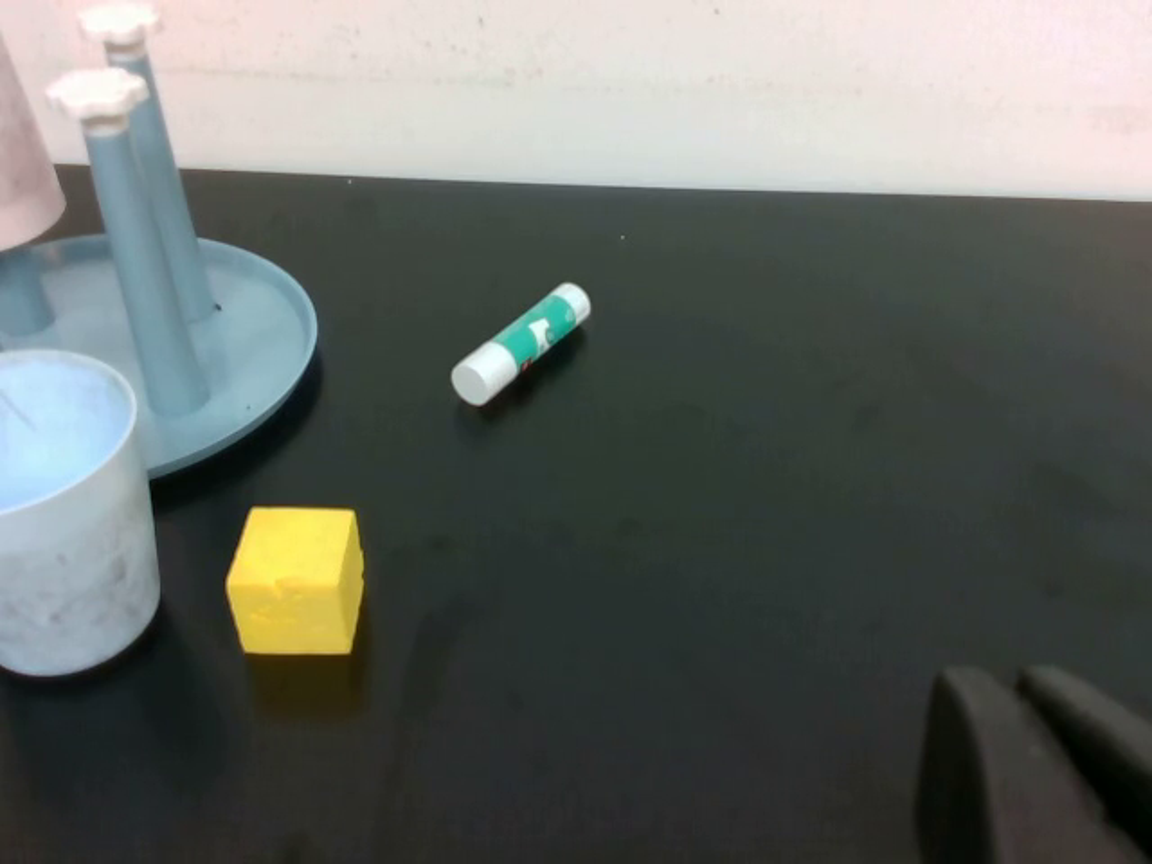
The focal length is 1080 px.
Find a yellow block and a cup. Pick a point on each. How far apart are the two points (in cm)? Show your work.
Yellow block: pixel (297, 566), depth ≈ 31.5 cm
Cup: pixel (78, 535), depth ≈ 29.2 cm
Difference across the image ≈ 5.4 cm
Depth difference = 31.5 − 29.2 = 2.3 cm
Straight-line distance = √(difference across the image² + depth difference²) = √(5.4² + 2.3²) = 5.9 cm
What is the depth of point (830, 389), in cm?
43.6
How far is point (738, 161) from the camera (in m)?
0.562
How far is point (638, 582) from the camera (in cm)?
35.5
